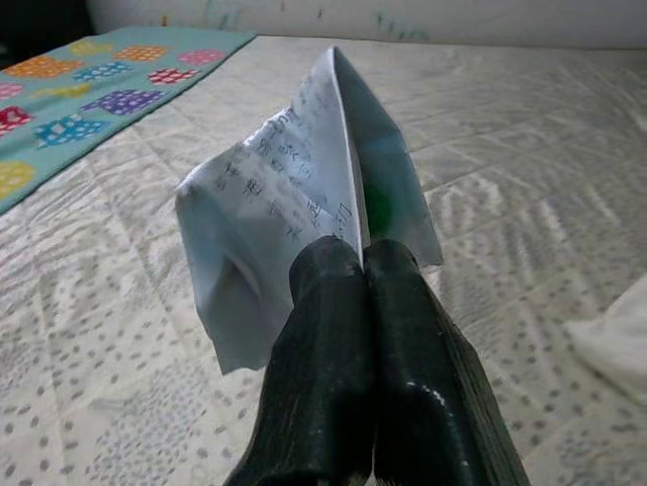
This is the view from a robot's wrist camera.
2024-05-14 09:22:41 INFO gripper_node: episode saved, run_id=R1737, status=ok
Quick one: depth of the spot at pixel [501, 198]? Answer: Approximately 546 millimeters
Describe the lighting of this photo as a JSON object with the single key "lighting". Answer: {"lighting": "dim"}
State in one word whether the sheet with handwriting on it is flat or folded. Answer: Folded
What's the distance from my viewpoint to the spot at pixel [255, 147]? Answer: Approximately 144 millimeters
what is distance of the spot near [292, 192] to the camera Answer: Approximately 136 millimeters
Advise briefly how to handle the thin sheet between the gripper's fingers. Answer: Grip gently to avoid tearing it.
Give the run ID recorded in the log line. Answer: The run ID is R1737.
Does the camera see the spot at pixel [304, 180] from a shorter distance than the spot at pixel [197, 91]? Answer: Yes
